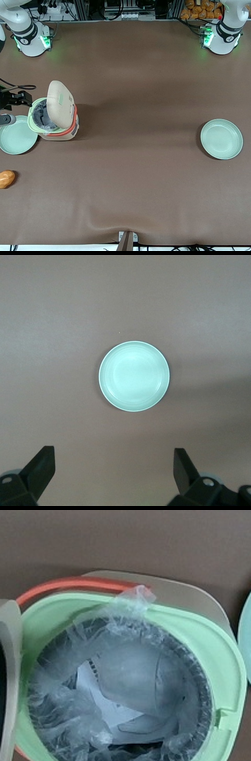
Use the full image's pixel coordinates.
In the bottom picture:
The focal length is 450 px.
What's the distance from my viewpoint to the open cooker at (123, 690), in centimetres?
33.4 centimetres
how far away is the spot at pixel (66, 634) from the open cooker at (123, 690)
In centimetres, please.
5.9 centimetres
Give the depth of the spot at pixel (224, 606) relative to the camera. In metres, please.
0.479 metres
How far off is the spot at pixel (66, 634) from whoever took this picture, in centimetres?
32.5 centimetres
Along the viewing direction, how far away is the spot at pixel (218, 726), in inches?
12.7 inches
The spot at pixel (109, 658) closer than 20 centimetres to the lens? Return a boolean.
False
